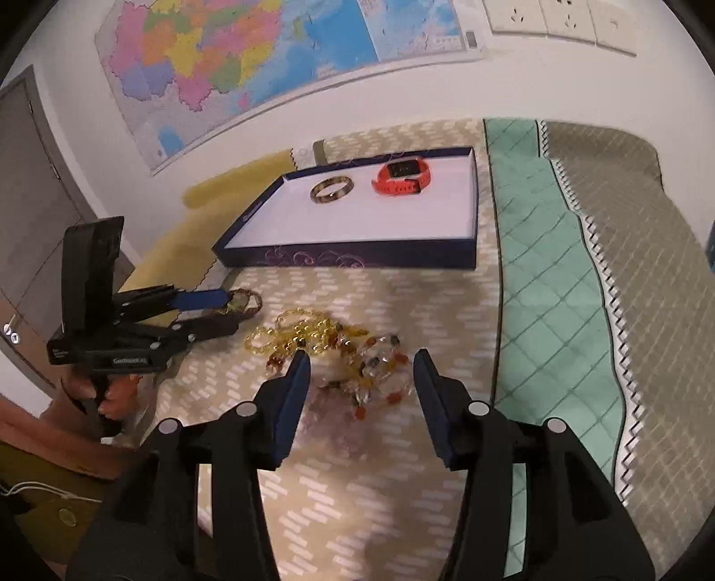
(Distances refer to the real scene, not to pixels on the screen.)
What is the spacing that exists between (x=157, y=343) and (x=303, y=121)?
453mm

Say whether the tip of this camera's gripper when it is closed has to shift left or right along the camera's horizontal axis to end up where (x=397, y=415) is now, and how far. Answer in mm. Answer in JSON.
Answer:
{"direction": "right", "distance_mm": 21}

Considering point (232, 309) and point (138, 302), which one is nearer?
point (138, 302)

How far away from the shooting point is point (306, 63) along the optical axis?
0.341 m

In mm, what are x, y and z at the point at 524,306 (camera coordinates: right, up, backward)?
(114, -13, -165)

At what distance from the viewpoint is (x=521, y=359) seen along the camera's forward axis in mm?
144

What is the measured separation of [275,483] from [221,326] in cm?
12.1

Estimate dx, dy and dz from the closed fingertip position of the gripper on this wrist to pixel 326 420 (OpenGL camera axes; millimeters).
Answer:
(-22, -48, -30)

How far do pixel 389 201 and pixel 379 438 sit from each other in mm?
247

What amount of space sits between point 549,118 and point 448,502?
1.562ft

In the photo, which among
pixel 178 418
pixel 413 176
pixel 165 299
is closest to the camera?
pixel 178 418

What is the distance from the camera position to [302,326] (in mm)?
215

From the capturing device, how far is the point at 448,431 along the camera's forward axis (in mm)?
69

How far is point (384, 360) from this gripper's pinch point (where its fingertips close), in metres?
0.051

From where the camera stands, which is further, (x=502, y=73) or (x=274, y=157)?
(x=274, y=157)

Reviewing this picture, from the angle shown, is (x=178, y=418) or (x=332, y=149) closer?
(x=178, y=418)

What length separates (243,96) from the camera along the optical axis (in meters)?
0.411

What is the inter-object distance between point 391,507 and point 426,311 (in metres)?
0.132

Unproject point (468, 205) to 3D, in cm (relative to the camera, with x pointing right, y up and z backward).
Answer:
(11.2, 8.4, -25.9)

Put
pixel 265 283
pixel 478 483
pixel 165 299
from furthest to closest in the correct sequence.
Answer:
pixel 265 283, pixel 165 299, pixel 478 483

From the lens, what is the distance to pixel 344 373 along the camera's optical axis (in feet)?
0.589

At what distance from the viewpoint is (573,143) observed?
0.275 meters

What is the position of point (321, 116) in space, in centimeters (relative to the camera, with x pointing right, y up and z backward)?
(-6.9, 30.5, -41.9)

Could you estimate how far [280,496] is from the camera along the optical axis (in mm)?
126

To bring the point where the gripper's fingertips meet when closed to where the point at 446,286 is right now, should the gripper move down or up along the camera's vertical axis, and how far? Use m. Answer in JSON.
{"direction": "up", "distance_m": 0.037}

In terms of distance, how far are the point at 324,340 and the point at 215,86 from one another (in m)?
0.568

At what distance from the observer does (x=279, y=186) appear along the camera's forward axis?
0.414 m
